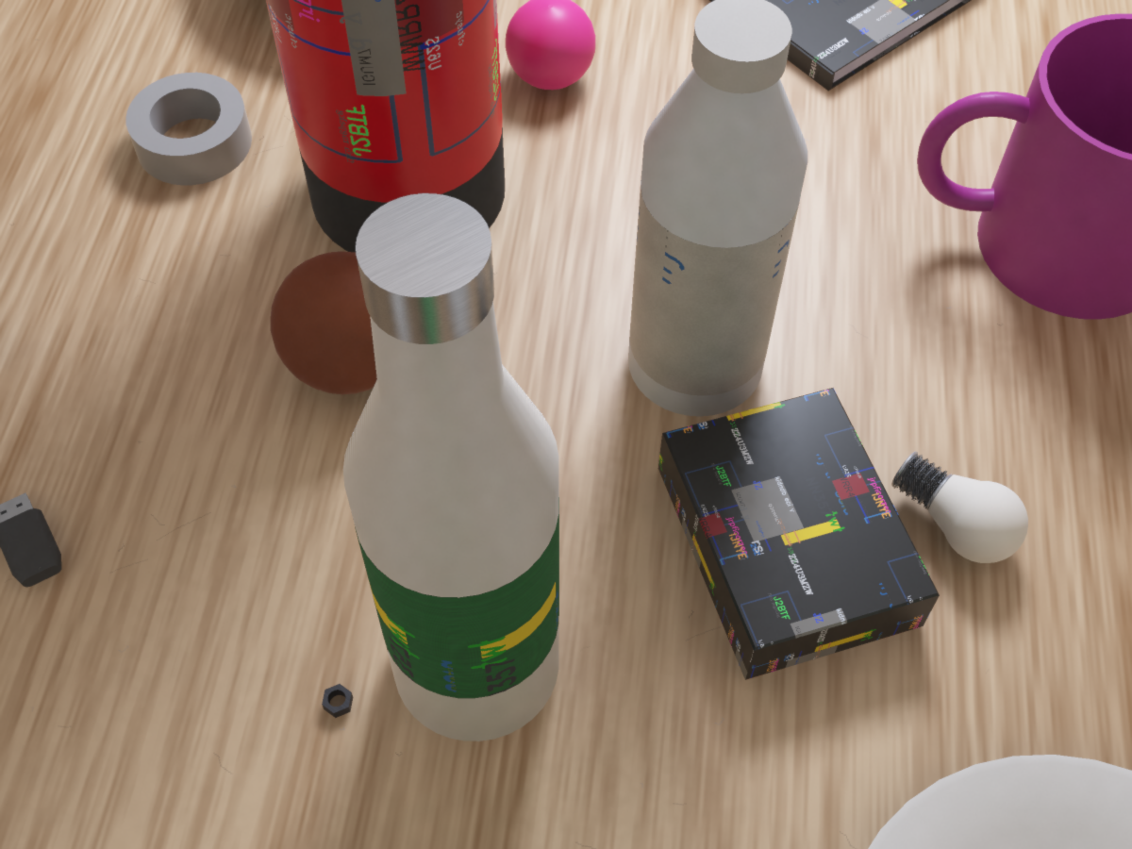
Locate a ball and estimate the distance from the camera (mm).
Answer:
(325,325), 515 mm

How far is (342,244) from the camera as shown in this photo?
599 millimetres

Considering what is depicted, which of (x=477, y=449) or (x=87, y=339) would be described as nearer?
(x=477, y=449)

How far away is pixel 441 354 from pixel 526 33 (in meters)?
0.352

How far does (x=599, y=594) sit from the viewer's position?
20.08 inches

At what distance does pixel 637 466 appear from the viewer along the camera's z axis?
21.29 inches

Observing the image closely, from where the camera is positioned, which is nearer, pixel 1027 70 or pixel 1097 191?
pixel 1097 191

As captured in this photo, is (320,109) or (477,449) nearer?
(477,449)

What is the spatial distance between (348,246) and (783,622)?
256 millimetres

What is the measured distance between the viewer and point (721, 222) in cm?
45.5

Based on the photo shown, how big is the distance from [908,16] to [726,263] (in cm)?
26.7

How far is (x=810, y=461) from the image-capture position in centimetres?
51.0

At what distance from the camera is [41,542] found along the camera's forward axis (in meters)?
0.512

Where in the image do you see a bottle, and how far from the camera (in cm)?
(453, 480), 34.7 cm

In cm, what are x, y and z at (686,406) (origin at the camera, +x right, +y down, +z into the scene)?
(4.8, -0.7, 54.9)

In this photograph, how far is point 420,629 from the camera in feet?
1.331

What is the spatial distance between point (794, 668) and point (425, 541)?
0.189m

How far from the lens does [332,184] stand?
1.854ft

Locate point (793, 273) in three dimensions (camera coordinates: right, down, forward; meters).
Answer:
(0.099, -0.066, 0.595)
